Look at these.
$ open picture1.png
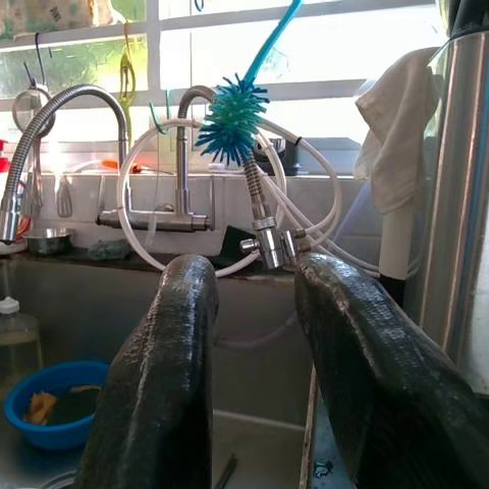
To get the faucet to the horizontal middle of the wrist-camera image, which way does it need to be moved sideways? right
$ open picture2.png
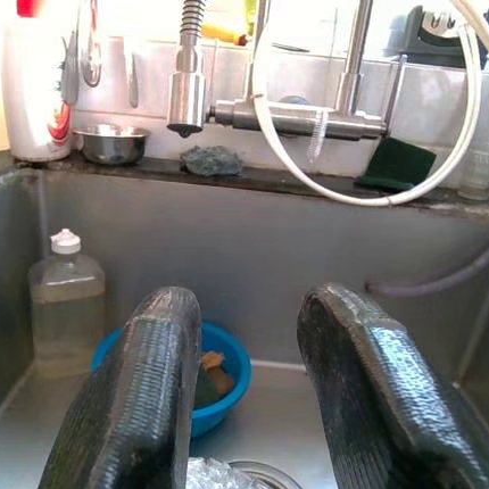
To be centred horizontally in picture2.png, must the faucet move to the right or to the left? left
